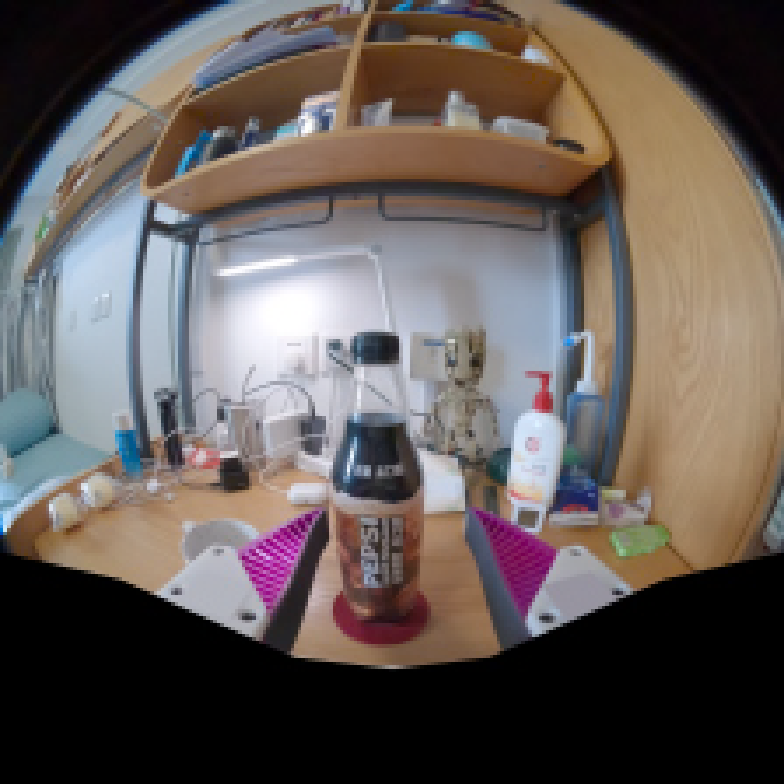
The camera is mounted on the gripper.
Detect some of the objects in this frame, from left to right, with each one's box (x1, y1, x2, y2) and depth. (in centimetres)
1. black cylindrical bottle: [154, 388, 186, 469], 44.6 cm
2. white cup: [182, 518, 259, 564], 25.2 cm
3. white desk lamp: [217, 245, 396, 332], 50.4 cm
4. black power adapter: [220, 452, 248, 494], 43.8 cm
5. black power adapter: [301, 416, 326, 455], 54.1 cm
6. dark red coaster: [332, 592, 430, 644], 21.2 cm
7. black cylindrical bottle: [332, 332, 424, 620], 17.1 cm
8. metal robot figurine: [424, 329, 497, 466], 49.0 cm
9. white pump bottle: [508, 371, 567, 532], 37.4 cm
10. blue box: [550, 476, 598, 525], 36.9 cm
11. blue bottle: [564, 332, 606, 480], 48.8 cm

